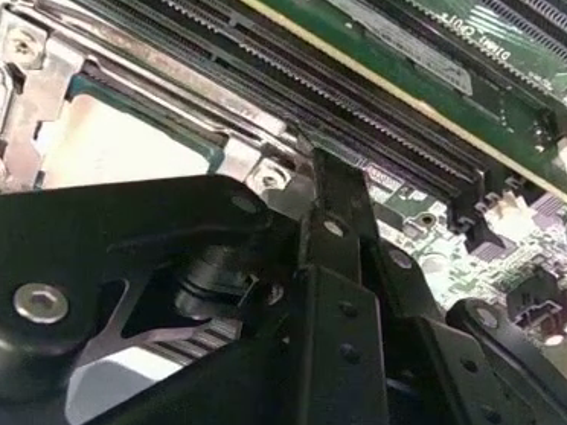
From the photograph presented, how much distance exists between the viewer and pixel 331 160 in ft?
0.50

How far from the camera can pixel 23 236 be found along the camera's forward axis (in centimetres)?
8.0

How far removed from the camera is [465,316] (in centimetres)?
11.5

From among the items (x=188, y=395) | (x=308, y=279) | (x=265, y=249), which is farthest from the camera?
(x=265, y=249)

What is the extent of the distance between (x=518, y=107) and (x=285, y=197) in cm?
6.0

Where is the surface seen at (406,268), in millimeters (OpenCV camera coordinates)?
(25, 12, 125)

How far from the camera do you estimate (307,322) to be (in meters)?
0.08

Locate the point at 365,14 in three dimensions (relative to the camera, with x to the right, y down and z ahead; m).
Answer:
(0.016, -0.039, 0.118)

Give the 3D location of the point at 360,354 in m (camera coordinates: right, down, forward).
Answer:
(0.010, 0.019, 0.082)

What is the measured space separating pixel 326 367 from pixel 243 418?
0.48 inches

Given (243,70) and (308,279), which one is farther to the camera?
(243,70)

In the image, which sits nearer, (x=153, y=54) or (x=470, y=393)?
(x=470, y=393)

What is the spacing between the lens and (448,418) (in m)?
0.08

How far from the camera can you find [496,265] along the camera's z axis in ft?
0.59

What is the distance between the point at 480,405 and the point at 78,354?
54 millimetres

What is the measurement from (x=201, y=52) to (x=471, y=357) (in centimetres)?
9.2

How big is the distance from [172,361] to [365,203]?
0.418ft

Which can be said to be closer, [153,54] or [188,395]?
[188,395]

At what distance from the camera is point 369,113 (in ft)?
0.48

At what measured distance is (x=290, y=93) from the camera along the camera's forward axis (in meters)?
0.15

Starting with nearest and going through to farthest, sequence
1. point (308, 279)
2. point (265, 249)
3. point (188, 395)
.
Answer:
point (188, 395)
point (308, 279)
point (265, 249)

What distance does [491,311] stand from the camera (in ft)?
0.39

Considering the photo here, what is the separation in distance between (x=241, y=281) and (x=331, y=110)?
0.06 m
